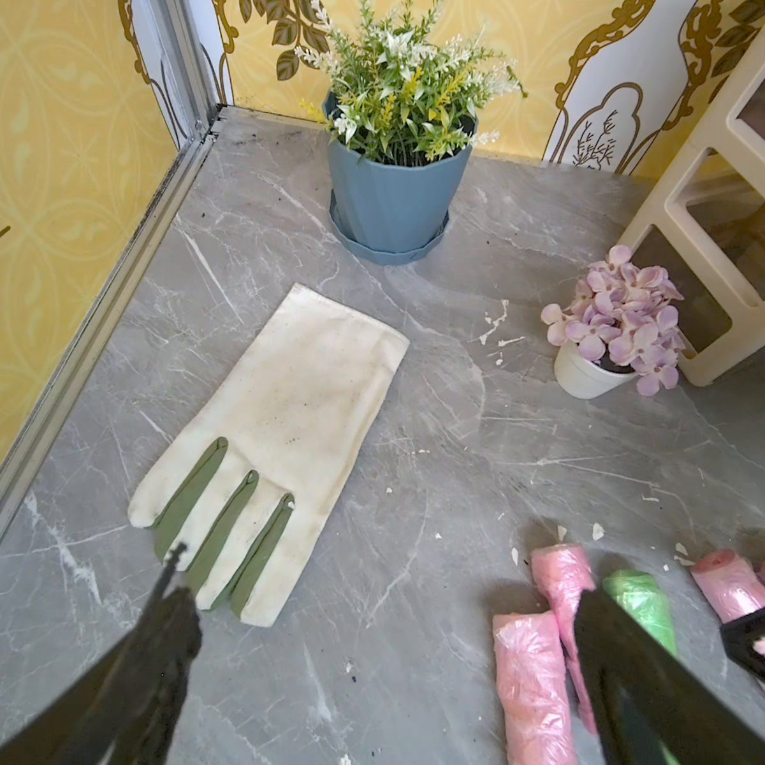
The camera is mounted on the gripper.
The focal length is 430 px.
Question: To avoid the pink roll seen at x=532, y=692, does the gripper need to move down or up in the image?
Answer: up

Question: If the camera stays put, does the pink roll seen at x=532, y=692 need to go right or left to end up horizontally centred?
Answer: left

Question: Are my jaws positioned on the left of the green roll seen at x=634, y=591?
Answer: yep

